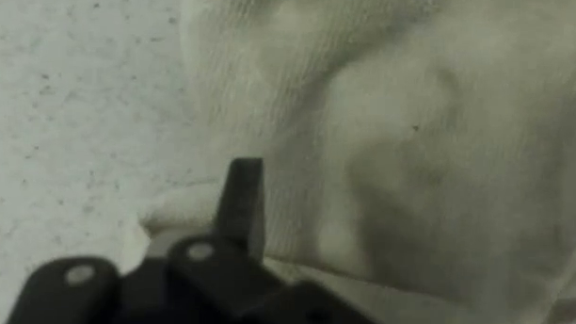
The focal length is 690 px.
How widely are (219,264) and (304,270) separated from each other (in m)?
0.138

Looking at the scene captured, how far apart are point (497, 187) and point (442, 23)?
0.196ft

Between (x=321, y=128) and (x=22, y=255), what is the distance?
0.404 ft

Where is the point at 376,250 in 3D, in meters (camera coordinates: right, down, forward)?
(0.031, 0.030, 0.244)

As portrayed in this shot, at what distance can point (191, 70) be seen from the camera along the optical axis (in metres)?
0.212

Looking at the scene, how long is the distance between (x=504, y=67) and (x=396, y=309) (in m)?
0.094

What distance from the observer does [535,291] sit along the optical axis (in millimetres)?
242

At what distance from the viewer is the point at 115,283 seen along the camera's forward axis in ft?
0.366

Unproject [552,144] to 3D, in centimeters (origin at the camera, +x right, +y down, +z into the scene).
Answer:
(8.5, -0.6, 21.9)

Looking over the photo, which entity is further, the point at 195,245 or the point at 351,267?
the point at 351,267

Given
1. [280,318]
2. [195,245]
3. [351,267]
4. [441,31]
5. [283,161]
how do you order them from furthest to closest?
[351,267] > [283,161] > [441,31] > [195,245] > [280,318]

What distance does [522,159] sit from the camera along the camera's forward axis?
0.222 m

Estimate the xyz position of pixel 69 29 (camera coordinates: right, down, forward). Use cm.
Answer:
(-6.8, -4.2, 21.6)

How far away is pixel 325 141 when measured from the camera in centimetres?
22.4

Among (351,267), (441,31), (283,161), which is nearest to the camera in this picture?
(441,31)

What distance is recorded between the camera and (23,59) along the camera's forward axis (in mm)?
222

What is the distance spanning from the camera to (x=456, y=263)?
0.797 ft

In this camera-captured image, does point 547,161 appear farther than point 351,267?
No

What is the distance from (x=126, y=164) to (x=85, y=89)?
0.030 meters

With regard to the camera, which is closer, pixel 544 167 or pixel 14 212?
pixel 544 167

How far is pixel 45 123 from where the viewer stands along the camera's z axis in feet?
0.767

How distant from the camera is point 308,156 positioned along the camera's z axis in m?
0.227

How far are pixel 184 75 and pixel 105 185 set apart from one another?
5.3 cm
